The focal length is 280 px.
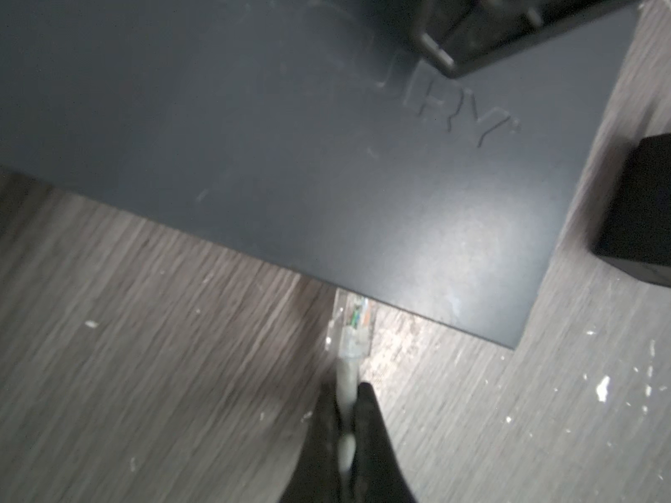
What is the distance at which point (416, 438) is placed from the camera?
109 millimetres

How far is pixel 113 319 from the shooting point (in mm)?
84

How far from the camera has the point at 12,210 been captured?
0.250 feet

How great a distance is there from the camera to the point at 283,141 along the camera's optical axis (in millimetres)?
68

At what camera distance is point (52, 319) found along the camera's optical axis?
8.1 centimetres

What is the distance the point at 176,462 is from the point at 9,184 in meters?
0.088

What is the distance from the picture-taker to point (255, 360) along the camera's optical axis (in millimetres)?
93

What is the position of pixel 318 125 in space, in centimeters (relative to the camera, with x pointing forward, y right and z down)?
(6.9, -0.4, -2.9)

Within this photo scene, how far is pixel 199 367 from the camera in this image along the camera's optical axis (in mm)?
90

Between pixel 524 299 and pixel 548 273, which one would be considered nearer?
pixel 524 299

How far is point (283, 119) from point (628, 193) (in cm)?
13.8

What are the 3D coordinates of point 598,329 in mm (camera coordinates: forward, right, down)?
(121, 115, 32)

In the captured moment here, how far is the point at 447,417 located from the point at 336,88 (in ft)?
0.379

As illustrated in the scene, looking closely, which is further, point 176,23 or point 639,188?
point 639,188

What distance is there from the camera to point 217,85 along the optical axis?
0.210 feet

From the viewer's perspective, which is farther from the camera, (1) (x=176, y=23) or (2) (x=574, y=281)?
(2) (x=574, y=281)

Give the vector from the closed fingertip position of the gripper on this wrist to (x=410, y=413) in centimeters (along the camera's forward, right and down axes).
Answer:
(1.1, 2.7, 0.9)

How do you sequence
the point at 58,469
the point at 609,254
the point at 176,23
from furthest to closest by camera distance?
the point at 609,254
the point at 58,469
the point at 176,23

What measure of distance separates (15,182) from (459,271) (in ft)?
0.400

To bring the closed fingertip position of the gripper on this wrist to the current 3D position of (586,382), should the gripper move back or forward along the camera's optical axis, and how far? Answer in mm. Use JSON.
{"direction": "forward", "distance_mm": 28}

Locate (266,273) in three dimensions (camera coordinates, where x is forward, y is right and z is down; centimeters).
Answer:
(9.0, -2.2, 0.6)

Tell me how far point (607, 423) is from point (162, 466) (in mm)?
184

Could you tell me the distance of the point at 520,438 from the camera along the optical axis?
120 millimetres

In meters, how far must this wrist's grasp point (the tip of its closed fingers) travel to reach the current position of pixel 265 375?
0.026

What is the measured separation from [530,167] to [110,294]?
129 millimetres

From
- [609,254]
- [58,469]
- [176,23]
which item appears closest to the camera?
[176,23]

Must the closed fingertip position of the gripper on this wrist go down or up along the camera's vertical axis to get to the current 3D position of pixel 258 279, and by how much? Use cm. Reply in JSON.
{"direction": "up", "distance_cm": 3.9}
